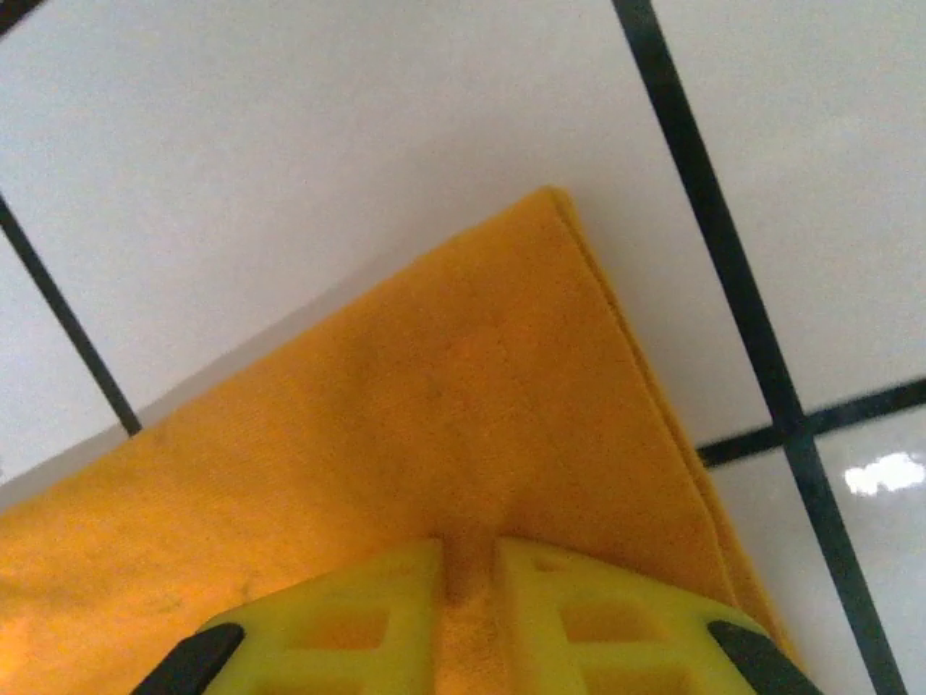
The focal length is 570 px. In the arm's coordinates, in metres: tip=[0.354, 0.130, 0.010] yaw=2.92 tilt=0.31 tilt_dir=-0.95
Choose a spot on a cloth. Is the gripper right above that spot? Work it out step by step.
Cloth: at (481, 401)
Going straight down, the gripper lands at: (475, 564)
Gap right in the image ≈ 0.002 m
Gap up in the image ≈ 0.029 m
Image right, in the arm's axes = (cos(yaw), sin(yaw)) = (cos(2.92), sin(2.92)) = (-0.976, 0.220)
Image up, in the arm's axes = (-sin(yaw), cos(yaw)) = (-0.220, -0.976)
Move = gap right × image right + gap up × image up = 0.002 × (-0.976, 0.220) + 0.029 × (-0.220, -0.976) = (-0.008, -0.028) m
Goal = tip + move = (0.354, 0.130) + (-0.008, -0.028) = (0.346, 0.102) m
Length of the move = √((-0.008)² + (-0.028)²) = 0.029 m
Lined up (within 0.02 m)? 0.029 ≥ 0.02, so no
